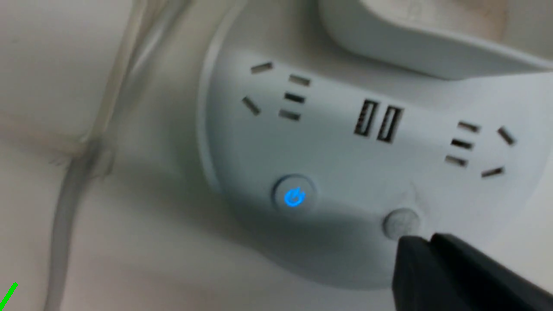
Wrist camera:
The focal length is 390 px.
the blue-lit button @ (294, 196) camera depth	160 millimetres
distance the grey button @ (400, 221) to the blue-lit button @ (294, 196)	45 millimetres
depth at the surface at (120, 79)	154 millimetres
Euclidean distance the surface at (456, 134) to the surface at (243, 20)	97 millimetres
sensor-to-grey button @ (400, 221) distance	163 millimetres
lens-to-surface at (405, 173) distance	161 millimetres
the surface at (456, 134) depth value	159 millimetres
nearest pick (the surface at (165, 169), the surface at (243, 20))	the surface at (243, 20)
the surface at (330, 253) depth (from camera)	170 millimetres
